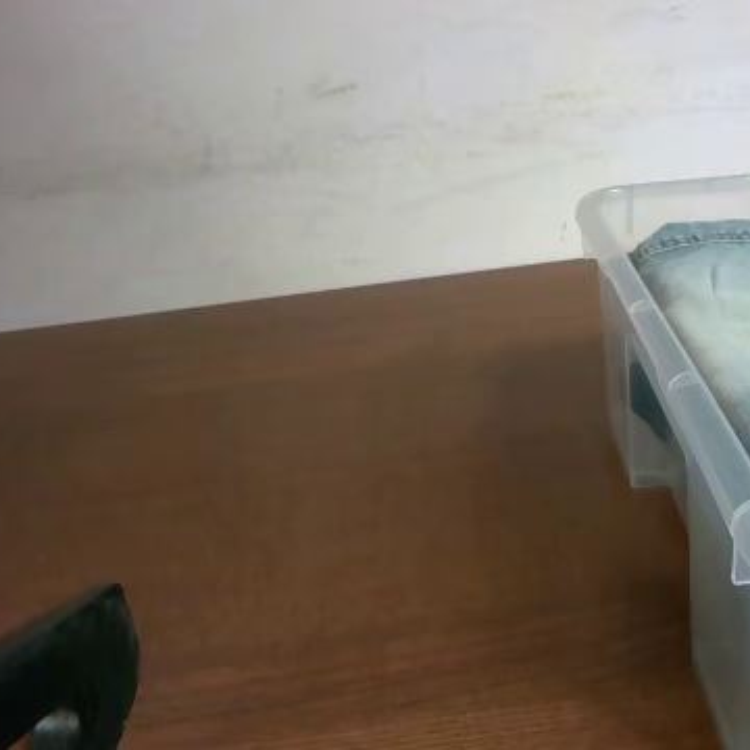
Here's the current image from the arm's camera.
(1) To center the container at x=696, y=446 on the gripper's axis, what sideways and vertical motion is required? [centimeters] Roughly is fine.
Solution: right: 6 centimeters and down: 3 centimeters
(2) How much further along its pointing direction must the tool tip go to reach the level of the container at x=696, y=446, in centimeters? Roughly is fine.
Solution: approx. 9 centimeters
